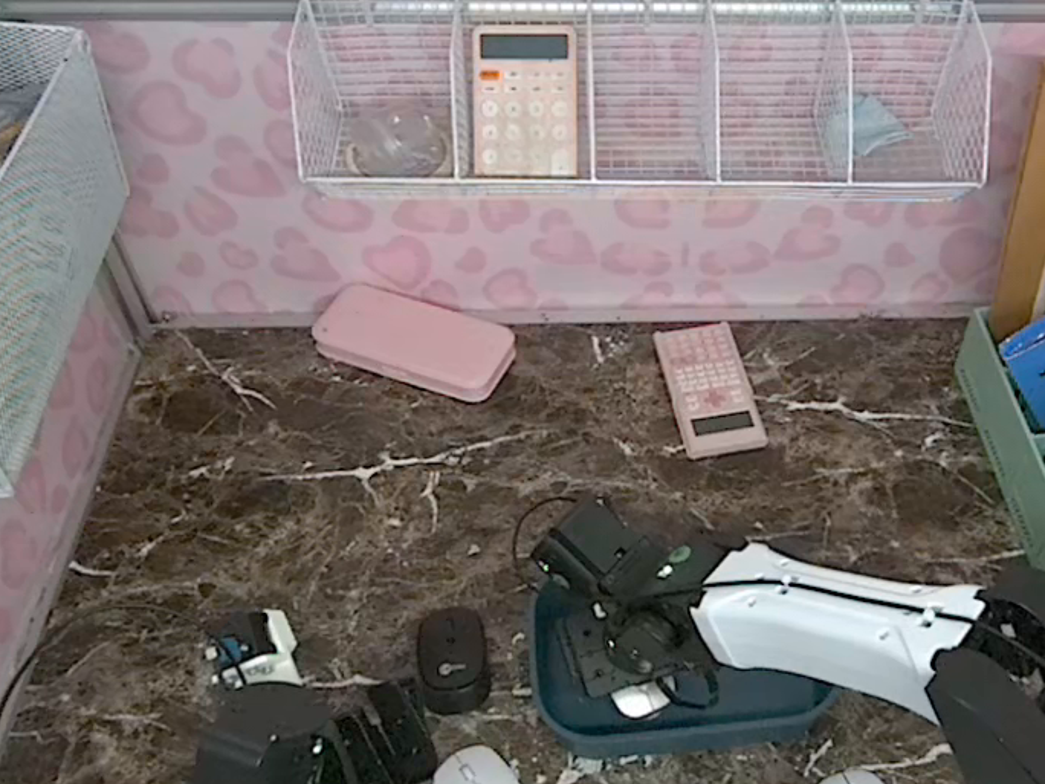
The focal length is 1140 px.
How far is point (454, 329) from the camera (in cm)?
119.8
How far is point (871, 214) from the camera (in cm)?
117.8
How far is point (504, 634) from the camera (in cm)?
99.2
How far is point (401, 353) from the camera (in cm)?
118.9
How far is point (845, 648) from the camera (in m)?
0.609
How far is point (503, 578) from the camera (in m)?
1.029
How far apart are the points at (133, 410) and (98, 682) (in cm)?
30.5
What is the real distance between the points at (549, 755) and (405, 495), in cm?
29.8
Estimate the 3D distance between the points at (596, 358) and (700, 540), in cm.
49.0
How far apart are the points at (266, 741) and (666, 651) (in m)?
0.246
